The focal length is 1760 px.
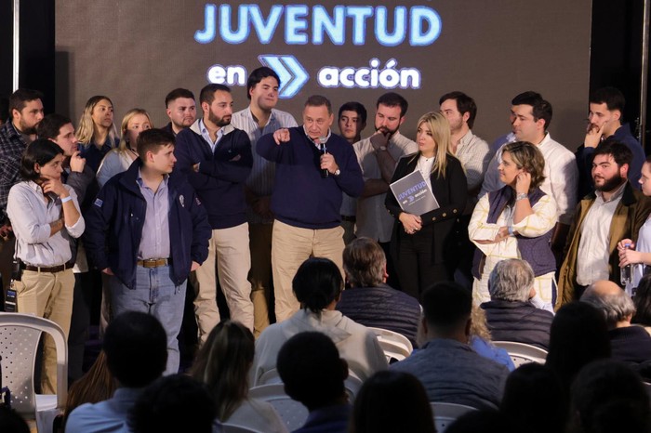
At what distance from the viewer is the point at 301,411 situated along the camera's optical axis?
5.88 metres

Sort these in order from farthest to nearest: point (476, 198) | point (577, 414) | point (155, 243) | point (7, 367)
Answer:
1. point (476, 198)
2. point (155, 243)
3. point (7, 367)
4. point (577, 414)

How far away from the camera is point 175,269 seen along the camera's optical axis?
10.3 m

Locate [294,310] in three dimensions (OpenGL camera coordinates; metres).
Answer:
(-0.22, -0.65, -12.13)

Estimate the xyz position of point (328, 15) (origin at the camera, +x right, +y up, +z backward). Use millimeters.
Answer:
(25, 1554, -13544)

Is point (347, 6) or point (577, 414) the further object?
point (347, 6)

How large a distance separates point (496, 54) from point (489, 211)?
3.09 meters

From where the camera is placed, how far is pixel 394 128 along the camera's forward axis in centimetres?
1254

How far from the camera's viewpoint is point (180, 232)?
10302 mm

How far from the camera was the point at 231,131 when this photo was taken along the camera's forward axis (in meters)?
11.8

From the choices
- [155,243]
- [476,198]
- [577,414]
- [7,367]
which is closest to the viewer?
[577,414]

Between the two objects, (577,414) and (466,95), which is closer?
(577,414)

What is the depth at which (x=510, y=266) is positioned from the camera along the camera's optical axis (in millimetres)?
8066

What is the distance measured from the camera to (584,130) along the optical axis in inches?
528

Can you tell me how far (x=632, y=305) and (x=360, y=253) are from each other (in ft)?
5.81

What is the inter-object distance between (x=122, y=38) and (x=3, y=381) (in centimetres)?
645

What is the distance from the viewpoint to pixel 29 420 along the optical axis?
7884 mm

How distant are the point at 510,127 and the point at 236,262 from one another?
2.78 meters

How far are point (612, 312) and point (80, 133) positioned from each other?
5.76m

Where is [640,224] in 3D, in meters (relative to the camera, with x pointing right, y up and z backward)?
(1.86, -0.05, -10.35)

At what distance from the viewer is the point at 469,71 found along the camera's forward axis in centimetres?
1355

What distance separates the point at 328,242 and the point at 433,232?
0.80m

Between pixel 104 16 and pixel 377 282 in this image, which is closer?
pixel 377 282
